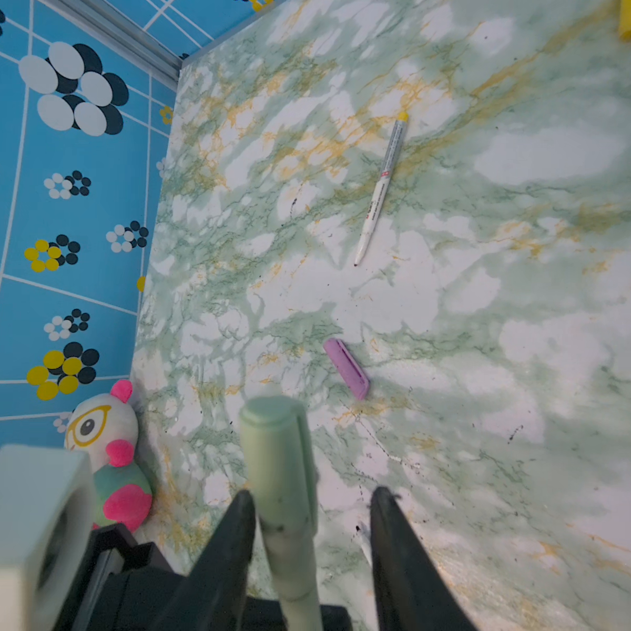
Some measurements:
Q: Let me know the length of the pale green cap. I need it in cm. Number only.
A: 2.8
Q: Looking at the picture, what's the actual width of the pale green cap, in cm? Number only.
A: 1.5
